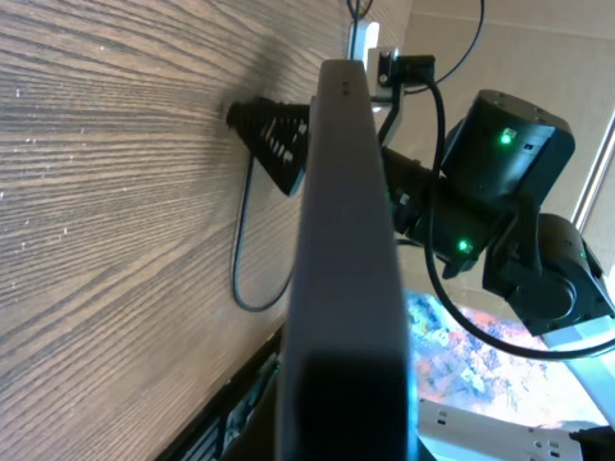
How far is point (5,141) from me, looking through this camera (cm)?
=> 17.2 cm
Which is closer to where the photo was taken from, point (595,236) or point (475,172)?
=> Point (475,172)
Camera distance of point (560,231) (cm)?
=> 30.8 cm
From where the camera is, is point (39,126) the more distant one compared to point (76,201)? Answer yes or no.
=> No
Roughly how far is point (76,201) from point (475,172) in the actual scene (cm)?
=> 24.2 cm
What's the camera's distance to point (491,425) (cm)?
=> 41.8 cm
how far is it point (491,425) to point (5,141)
Measure in cm.
=> 46.2 cm
